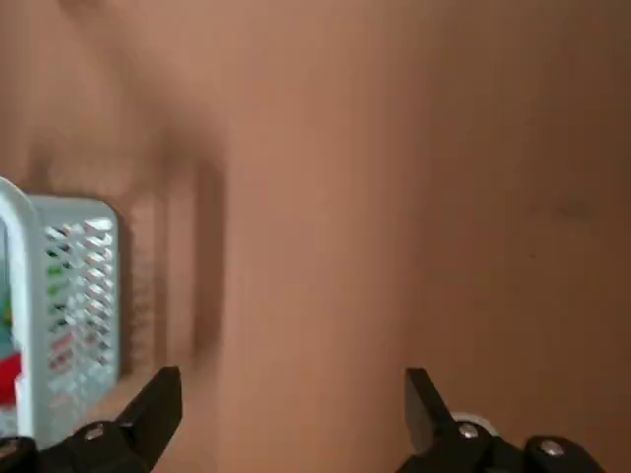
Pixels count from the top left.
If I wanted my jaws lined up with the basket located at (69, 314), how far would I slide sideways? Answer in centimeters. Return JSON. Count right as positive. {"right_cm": -22.3}
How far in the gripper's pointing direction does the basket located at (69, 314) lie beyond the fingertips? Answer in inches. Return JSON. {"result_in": 7.6}
